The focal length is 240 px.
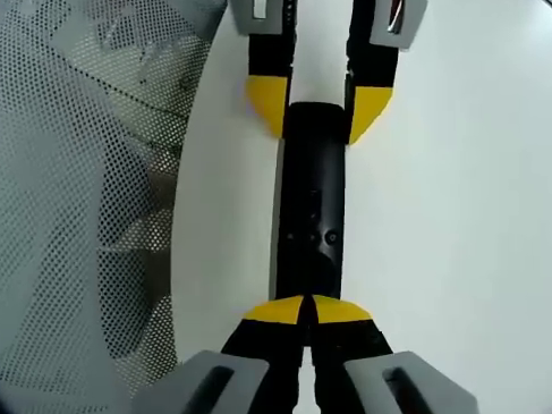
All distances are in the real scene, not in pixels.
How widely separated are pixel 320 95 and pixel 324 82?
0.043 ft

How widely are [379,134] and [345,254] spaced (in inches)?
3.28

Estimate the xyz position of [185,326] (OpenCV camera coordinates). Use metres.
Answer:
(-0.066, 0.083, 0.145)

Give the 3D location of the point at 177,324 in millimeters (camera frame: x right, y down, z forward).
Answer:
(-72, 84, 146)

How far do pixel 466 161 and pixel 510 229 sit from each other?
7.2cm

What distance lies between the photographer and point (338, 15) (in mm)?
163

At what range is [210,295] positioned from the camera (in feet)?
0.478

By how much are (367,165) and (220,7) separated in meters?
0.227

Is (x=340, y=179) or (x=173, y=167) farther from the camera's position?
(x=173, y=167)

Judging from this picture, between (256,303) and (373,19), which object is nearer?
(373,19)

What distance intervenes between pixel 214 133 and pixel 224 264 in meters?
0.089

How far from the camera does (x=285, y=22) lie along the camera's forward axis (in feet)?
0.279

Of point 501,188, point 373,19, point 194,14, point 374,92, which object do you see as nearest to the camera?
point 373,19

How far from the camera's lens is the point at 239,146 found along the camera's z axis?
6.14 inches

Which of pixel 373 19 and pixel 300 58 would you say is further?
pixel 300 58

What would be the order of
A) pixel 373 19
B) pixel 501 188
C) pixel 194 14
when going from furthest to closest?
pixel 194 14
pixel 501 188
pixel 373 19

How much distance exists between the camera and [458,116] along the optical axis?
0.139 meters

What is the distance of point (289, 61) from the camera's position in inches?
4.00

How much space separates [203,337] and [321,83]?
19.8 centimetres

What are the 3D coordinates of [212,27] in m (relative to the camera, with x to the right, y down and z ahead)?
(-0.074, -0.182, 0.191)

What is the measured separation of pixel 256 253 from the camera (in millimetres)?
146

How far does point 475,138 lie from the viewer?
135mm

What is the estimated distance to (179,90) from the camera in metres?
0.187
